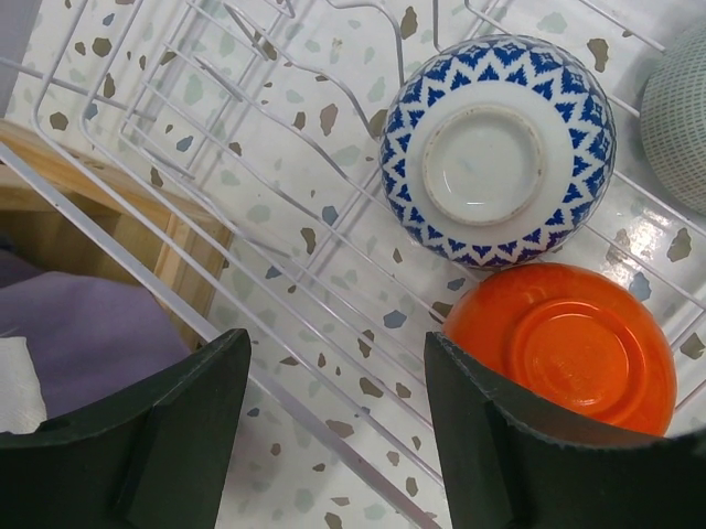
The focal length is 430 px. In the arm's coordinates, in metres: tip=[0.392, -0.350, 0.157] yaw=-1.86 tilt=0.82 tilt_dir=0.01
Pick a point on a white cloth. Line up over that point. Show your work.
White cloth: at (23, 410)
Where the gripper would land: (407, 293)
Gap right in the picture ≈ -0.101 m
Gap up in the picture ≈ -0.026 m
Picture right, in the arm's axes = (cos(yaw), sin(yaw)) = (cos(-1.86), sin(-1.86)) = (-0.285, -0.958)
Picture up, in the arm's axes = (-sin(yaw), cos(yaw)) = (0.958, -0.285)
Move = gap right · picture right + gap up · picture up = -0.101 · (-0.285, -0.958) + (-0.026) · (0.958, -0.285) = (0.004, 0.104) m
Goal = tip + move = (0.392, -0.350) + (0.004, 0.104) = (0.396, -0.246) m
Length of the move = √(0.004² + 0.104²) = 0.104 m
Lined up already (within 0.02 m)? 0.104 ≥ 0.02, so no
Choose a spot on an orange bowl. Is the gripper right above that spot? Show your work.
Orange bowl: at (555, 327)
Where the gripper would land: (407, 293)
Gap right in the picture ≈ 0.077 m
Gap up in the picture ≈ -0.001 m
Picture right, in the arm's axes = (cos(yaw), sin(yaw)) = (cos(-1.86), sin(-1.86)) = (-0.285, -0.958)
Picture up, in the arm's axes = (-sin(yaw), cos(yaw)) = (0.958, -0.285)
Move = gap right · picture right + gap up · picture up = 0.077 · (-0.285, -0.958) + (-0.001) · (0.958, -0.285) = (-0.023, -0.073) m
Goal = tip + move = (0.392, -0.350) + (-0.023, -0.073) = (0.369, -0.423) m
Length of the move = √((-0.023)² + (-0.073)²) = 0.077 m
Lined up (within 0.02 m)? 0.077 ≥ 0.02, so no
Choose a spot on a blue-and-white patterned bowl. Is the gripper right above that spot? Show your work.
Blue-and-white patterned bowl: at (499, 146)
Where the gripper would land: (407, 293)
Gap right in the picture ≈ 0.053 m
Gap up in the picture ≈ 0.072 m
Picture right, in the arm's axes = (cos(yaw), sin(yaw)) = (cos(-1.86), sin(-1.86)) = (-0.285, -0.958)
Picture up, in the arm's axes = (-sin(yaw), cos(yaw)) = (0.958, -0.285)
Move = gap right · picture right + gap up · picture up = 0.053 · (-0.285, -0.958) + 0.072 · (0.958, -0.285) = (0.054, -0.071) m
Goal = tip + move = (0.392, -0.350) + (0.054, -0.071) = (0.446, -0.421) m
Length of the move = √(0.054² + (-0.071)²) = 0.089 m
Lined up (within 0.02 m)? 0.089 ≥ 0.02, so no
